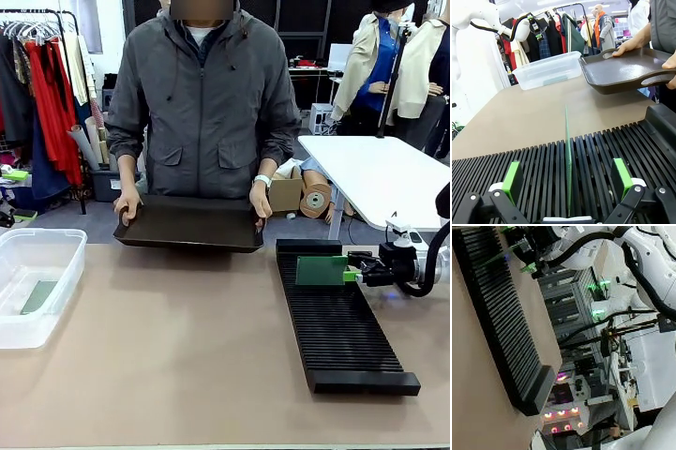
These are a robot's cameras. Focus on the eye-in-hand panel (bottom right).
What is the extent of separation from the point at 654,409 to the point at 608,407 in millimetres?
348

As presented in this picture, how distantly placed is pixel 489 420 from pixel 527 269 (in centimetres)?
46.3

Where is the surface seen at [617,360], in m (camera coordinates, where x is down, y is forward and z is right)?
(0.160, 2.779, 0.378)

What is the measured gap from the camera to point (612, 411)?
286.7 cm

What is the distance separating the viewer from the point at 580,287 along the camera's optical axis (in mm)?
2606

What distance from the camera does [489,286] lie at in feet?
2.430

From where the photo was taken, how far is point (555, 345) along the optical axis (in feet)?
3.665

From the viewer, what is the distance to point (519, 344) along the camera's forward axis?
0.817 m

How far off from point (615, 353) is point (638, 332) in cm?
22.2

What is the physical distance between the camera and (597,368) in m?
2.773

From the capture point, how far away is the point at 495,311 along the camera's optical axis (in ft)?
2.427

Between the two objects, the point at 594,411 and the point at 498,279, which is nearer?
the point at 498,279

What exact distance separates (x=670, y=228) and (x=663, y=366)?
6.774 feet

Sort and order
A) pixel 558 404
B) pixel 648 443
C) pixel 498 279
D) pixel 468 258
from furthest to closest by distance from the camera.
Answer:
pixel 558 404, pixel 648 443, pixel 498 279, pixel 468 258

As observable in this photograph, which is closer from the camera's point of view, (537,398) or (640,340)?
(537,398)

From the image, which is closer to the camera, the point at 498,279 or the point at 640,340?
the point at 498,279

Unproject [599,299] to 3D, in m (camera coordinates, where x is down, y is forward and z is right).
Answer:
(-0.286, 2.931, 0.259)

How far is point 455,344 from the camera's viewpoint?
0.608 m

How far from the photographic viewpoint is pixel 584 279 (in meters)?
2.771

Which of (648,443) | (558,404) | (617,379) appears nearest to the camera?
(648,443)

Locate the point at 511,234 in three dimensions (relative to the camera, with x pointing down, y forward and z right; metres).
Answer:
(-0.245, 0.907, -0.123)

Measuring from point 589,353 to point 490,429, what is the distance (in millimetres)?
1997

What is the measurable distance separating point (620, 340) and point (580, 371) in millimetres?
377
